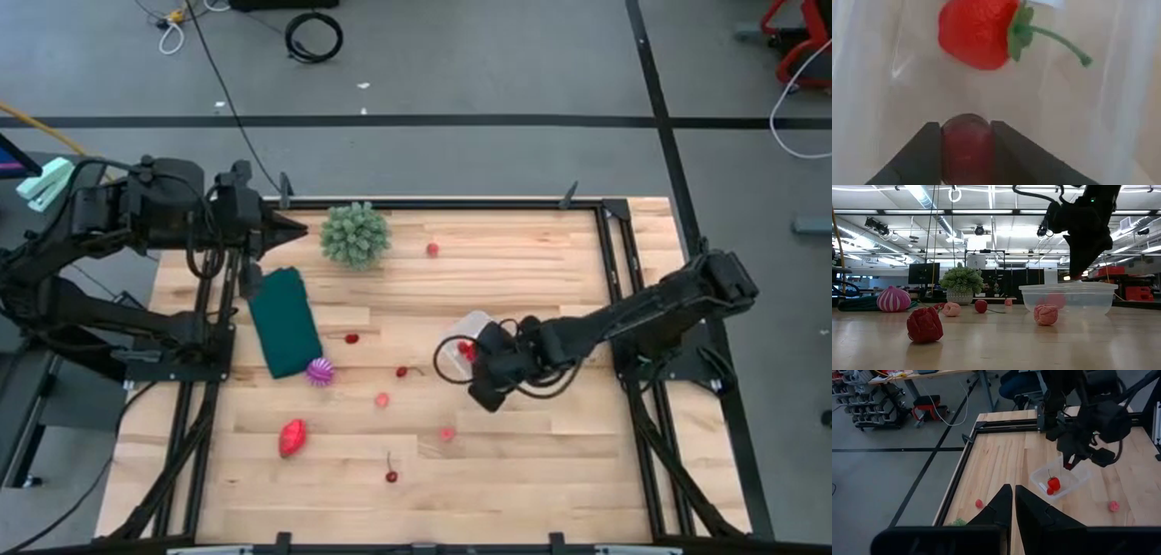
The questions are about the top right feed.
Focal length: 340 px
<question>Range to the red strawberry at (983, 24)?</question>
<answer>~148 mm</answer>
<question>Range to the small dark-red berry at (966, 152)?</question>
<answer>~97 mm</answer>
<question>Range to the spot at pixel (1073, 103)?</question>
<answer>~194 mm</answer>
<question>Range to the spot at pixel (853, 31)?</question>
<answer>~170 mm</answer>
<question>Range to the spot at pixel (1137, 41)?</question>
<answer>~200 mm</answer>
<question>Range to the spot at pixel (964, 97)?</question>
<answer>~183 mm</answer>
